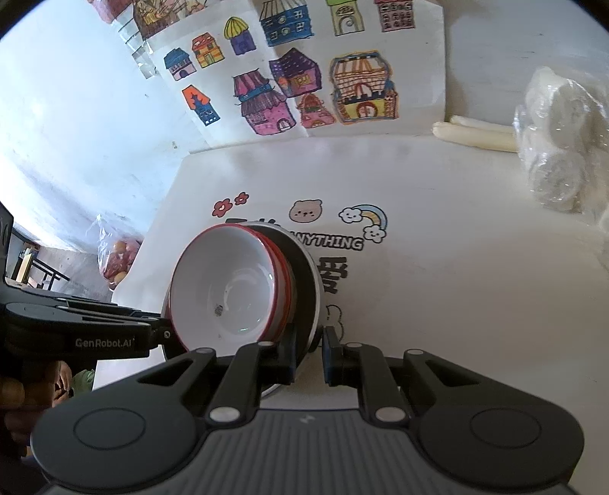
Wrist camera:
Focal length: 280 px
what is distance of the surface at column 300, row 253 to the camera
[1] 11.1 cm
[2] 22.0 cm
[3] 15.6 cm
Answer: 3
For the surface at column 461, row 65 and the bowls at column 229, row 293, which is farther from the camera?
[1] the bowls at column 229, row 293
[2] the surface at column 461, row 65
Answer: 2
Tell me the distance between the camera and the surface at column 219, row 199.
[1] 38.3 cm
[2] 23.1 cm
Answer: 1
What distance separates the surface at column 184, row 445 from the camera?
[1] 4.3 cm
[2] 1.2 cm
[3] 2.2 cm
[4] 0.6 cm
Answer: 1
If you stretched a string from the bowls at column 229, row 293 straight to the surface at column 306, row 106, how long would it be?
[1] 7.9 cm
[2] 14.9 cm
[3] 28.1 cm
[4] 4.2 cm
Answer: 3
